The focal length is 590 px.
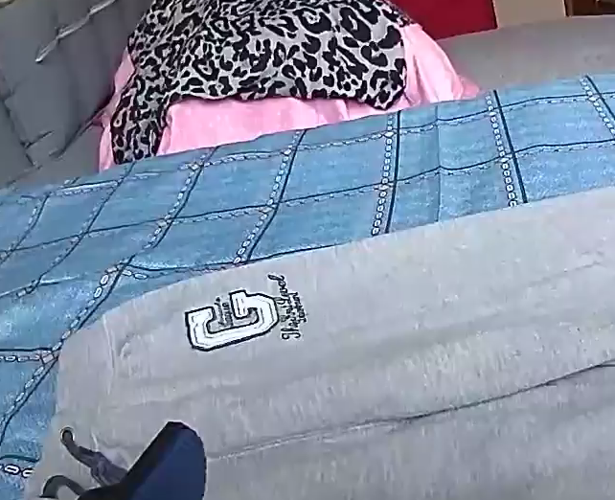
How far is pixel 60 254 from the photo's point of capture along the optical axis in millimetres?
666

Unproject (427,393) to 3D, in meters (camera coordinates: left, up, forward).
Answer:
(-0.057, -0.070, 0.278)

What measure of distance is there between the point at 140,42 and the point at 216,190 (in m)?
1.034

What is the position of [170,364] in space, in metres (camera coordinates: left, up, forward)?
(0.095, -0.076, 0.388)

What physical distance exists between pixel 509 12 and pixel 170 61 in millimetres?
2826

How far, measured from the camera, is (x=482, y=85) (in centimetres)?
165.5

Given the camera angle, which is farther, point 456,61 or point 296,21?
point 456,61

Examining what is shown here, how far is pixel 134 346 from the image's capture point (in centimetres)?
40.7

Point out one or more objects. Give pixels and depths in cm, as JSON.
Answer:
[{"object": "blue checked bedsheet", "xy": [354, 170], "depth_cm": 65.1}]

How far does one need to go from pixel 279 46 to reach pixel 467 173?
0.654 metres

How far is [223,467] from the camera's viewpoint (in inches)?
11.14

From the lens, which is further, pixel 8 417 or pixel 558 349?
pixel 8 417

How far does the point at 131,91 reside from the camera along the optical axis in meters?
1.400

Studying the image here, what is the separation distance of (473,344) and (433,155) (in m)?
0.377

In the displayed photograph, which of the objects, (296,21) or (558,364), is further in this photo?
(296,21)

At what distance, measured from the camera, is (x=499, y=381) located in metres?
0.270

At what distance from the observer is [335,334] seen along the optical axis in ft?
1.252

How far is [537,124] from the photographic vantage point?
61.2 centimetres
